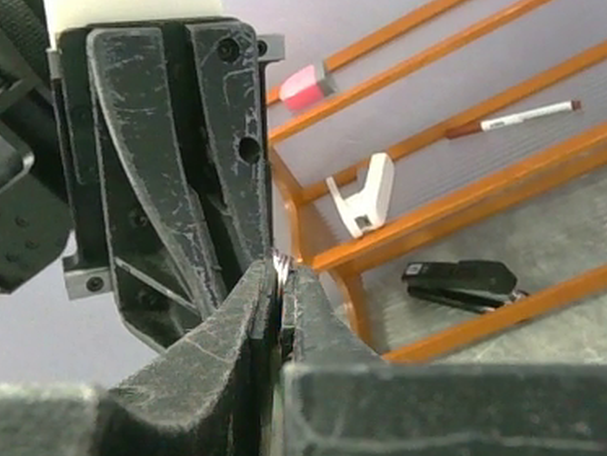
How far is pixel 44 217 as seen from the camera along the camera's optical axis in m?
0.31

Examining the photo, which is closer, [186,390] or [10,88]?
[186,390]

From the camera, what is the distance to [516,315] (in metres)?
0.67

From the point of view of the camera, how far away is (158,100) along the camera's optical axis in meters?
0.20

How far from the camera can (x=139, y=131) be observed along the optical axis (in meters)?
0.19

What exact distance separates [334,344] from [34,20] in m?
0.22

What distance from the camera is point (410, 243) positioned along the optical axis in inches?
32.82

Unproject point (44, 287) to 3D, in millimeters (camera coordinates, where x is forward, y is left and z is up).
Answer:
(774, 311, -71)

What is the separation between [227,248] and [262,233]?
12 millimetres

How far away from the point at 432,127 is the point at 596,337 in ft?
0.93

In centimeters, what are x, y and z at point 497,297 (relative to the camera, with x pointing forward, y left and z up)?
(68.6, -20.7, -7.4)

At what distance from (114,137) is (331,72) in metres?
0.50

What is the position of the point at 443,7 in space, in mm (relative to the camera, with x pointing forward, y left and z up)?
(630, -140, 221)

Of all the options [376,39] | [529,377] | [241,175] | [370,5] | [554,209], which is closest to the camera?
[529,377]

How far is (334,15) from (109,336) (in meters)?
0.49

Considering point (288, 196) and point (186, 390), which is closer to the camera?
point (186, 390)

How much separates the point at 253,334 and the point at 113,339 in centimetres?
78.0

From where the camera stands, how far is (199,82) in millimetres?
202

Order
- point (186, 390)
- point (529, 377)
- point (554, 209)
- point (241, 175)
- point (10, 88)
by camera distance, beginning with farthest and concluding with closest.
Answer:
point (554, 209) → point (10, 88) → point (241, 175) → point (186, 390) → point (529, 377)

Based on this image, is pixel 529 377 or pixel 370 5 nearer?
pixel 529 377

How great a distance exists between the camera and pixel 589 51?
683 mm

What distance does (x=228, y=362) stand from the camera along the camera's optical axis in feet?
0.29

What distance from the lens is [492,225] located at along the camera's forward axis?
0.80 metres
